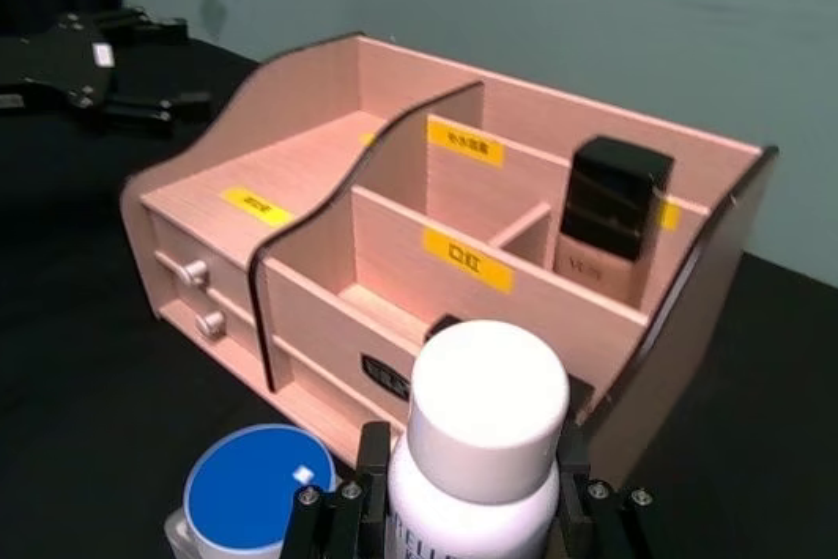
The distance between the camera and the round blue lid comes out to 22.3 cm.
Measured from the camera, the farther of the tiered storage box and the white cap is the tiered storage box.
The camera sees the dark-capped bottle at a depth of 25.9 cm.
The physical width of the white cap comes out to 3.2 cm.
